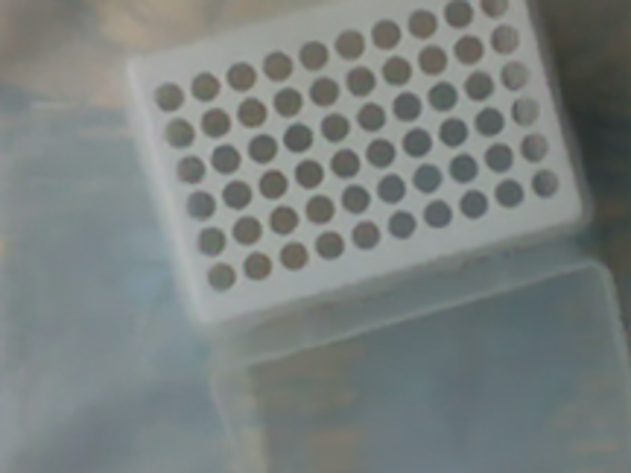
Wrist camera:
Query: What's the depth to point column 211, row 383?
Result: 42.8 cm.
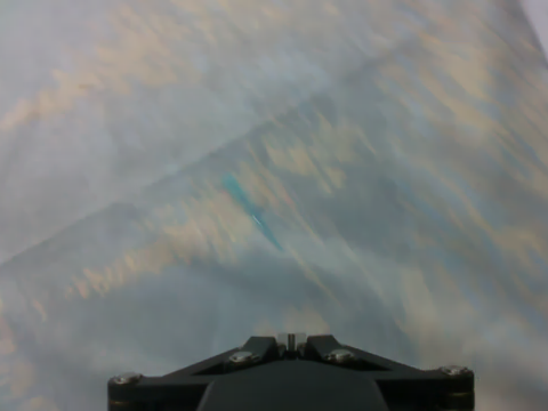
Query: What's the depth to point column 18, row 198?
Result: 40.7 cm.
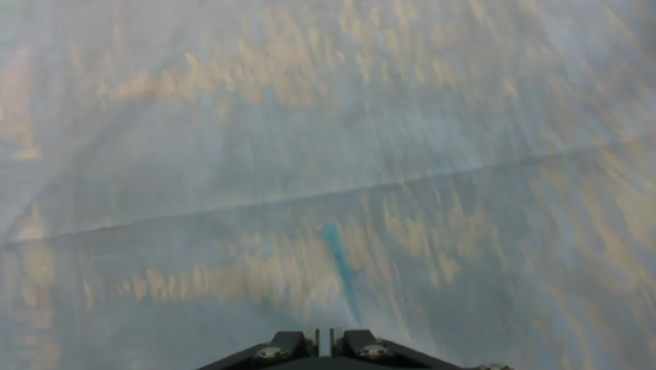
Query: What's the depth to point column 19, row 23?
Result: 38.7 cm.
